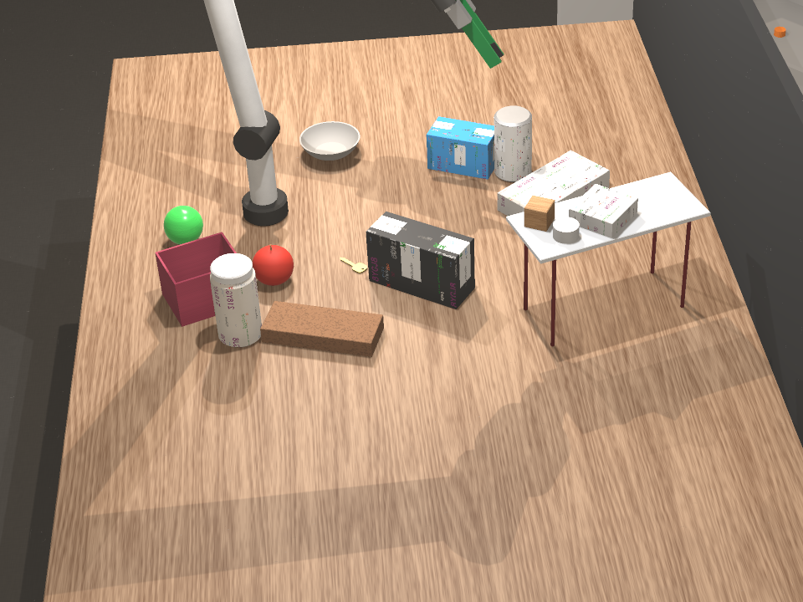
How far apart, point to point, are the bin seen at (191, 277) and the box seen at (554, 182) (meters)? 0.64
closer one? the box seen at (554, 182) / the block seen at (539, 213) block
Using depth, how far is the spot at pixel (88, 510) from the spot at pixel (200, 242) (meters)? 0.54
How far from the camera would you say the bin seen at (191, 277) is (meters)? 2.63
